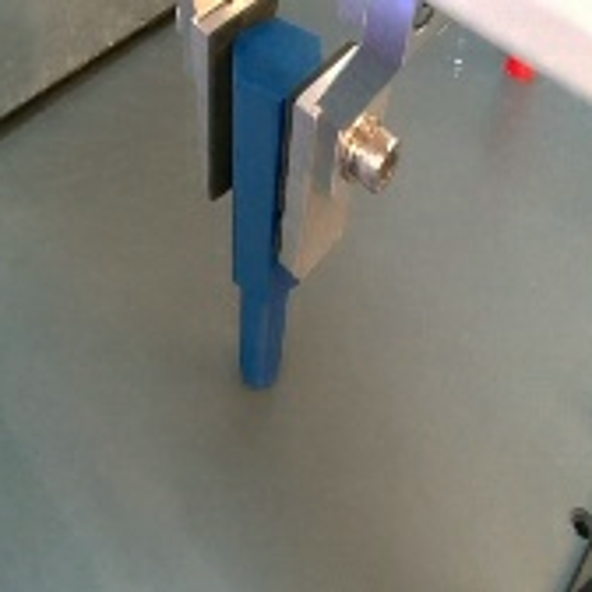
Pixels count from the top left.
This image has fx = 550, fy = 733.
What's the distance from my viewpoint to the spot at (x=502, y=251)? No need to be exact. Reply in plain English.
The spot at (x=502, y=251) lies at roughly 240 millimeters from the camera.
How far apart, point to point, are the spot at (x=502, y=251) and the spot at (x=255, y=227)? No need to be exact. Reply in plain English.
The vector from the spot at (x=502, y=251) to the spot at (x=255, y=227) has a length of 129 millimeters.
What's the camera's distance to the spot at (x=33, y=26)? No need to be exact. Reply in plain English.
The camera depth at the spot at (x=33, y=26) is 266 millimeters.
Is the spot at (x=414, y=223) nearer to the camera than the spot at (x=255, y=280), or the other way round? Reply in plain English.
Of the spot at (x=255, y=280) and the spot at (x=414, y=223), the one in front from the camera's view is the spot at (x=255, y=280).
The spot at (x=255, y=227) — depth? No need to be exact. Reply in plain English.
From where the picture was taken, the spot at (x=255, y=227) is about 155 millimeters away.
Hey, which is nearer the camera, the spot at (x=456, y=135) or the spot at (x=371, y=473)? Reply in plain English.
Of the two, the spot at (x=456, y=135) and the spot at (x=371, y=473), the one nearest the camera is the spot at (x=371, y=473).
